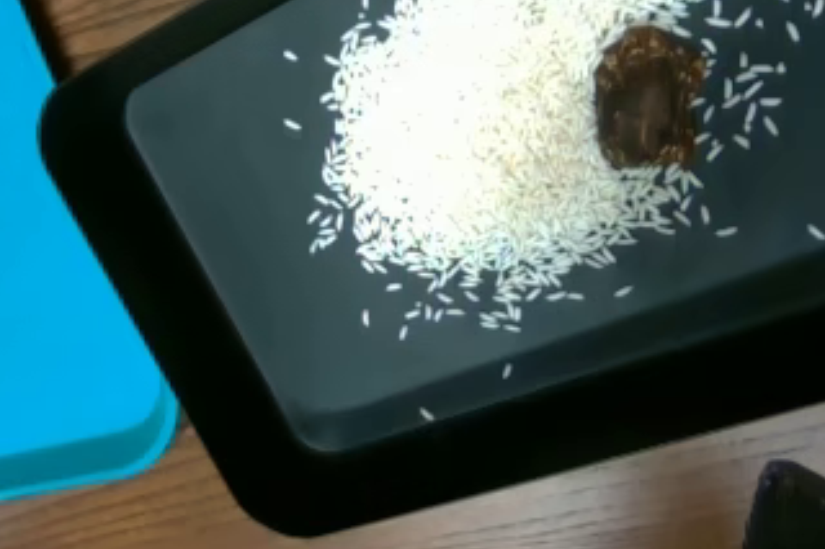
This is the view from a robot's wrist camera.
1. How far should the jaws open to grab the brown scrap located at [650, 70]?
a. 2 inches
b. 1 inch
b.
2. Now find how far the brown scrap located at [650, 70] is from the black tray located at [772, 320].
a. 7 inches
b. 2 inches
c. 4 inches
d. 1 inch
c.
